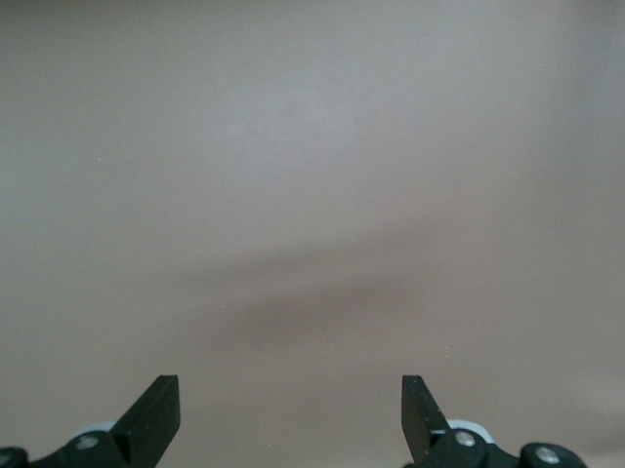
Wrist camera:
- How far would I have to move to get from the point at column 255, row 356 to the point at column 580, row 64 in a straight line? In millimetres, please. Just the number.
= 667
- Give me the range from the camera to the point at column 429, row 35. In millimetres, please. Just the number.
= 535
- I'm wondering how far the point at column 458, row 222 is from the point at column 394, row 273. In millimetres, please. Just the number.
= 128
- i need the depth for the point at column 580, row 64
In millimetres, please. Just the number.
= 552
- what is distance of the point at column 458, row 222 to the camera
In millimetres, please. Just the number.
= 590
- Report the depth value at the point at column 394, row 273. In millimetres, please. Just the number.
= 601
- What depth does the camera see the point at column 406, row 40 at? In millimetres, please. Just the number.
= 535
